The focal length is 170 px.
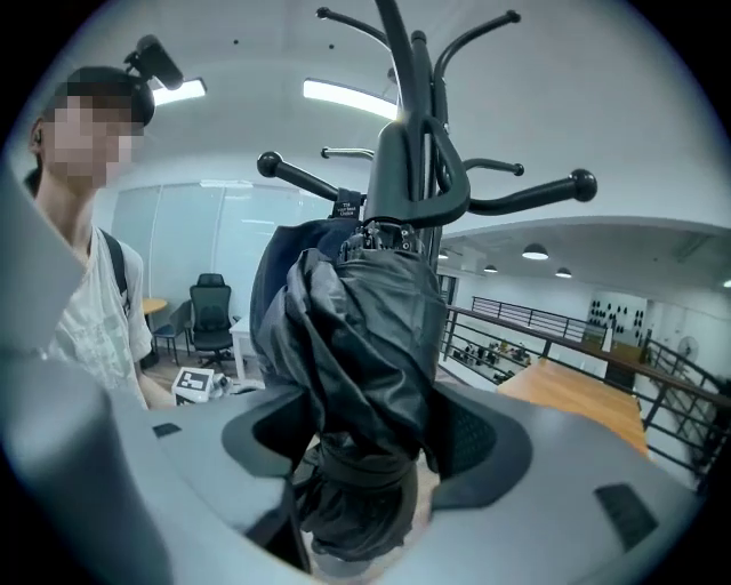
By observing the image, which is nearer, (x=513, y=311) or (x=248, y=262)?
(x=248, y=262)

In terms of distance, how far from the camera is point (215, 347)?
51.71 inches

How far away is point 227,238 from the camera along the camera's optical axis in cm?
186.3

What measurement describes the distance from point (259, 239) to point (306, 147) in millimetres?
1477

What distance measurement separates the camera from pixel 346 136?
5.909 ft

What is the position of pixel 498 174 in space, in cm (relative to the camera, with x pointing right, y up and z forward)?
(173.5, 157.9, 167.7)

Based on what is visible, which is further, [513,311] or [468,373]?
[513,311]

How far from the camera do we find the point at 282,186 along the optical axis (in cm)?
205.9

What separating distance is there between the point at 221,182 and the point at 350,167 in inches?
74.60

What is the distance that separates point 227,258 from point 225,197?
0.866 m

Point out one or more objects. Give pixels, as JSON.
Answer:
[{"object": "handle", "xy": [419, 171]}]

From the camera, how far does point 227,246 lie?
1874 millimetres

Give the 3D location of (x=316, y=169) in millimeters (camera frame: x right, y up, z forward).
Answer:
(-733, 1811, 2151)

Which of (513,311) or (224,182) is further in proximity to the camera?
(513,311)

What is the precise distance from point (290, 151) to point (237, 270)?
1.831 m

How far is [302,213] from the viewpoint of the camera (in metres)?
2.231

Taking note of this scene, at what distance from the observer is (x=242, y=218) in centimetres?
191.8

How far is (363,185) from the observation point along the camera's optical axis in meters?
2.425
